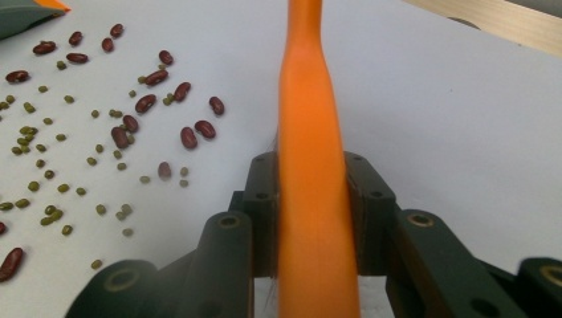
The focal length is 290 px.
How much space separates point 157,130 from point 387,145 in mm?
147

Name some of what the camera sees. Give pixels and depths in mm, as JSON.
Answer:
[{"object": "handle", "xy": [312, 164], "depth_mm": 87}]

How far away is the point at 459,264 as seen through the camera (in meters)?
0.055

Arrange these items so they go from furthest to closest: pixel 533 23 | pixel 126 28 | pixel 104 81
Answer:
pixel 533 23, pixel 126 28, pixel 104 81

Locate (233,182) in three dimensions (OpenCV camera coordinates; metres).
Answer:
(-0.026, 0.013, 0.166)

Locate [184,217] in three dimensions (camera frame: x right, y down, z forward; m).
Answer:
(-0.051, 0.032, 0.155)

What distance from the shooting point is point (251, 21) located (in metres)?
0.243

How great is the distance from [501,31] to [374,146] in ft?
0.684

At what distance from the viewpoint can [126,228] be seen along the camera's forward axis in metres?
0.152

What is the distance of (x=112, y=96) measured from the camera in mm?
200

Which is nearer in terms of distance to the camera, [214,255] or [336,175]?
[214,255]

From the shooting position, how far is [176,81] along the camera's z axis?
20.8 centimetres

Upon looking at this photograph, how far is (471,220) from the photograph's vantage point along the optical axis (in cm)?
15.4

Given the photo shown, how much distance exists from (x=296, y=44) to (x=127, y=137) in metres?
0.130

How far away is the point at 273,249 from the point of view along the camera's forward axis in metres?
0.079

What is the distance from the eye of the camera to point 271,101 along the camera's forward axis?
0.649ft

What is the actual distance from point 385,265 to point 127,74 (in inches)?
8.46

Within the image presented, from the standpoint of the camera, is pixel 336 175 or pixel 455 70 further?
pixel 455 70
